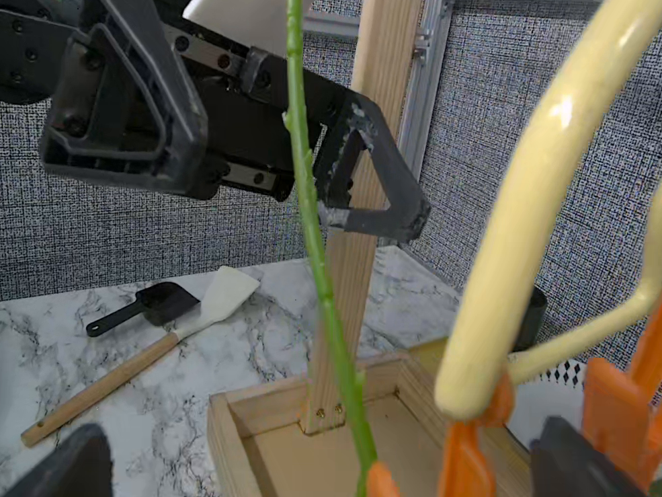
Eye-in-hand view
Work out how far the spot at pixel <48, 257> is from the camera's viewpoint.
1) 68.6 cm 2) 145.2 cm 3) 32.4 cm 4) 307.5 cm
1

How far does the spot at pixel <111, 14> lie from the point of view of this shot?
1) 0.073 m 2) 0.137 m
2

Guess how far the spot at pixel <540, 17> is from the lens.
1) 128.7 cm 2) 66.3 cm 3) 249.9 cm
2

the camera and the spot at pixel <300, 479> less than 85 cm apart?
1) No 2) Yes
2

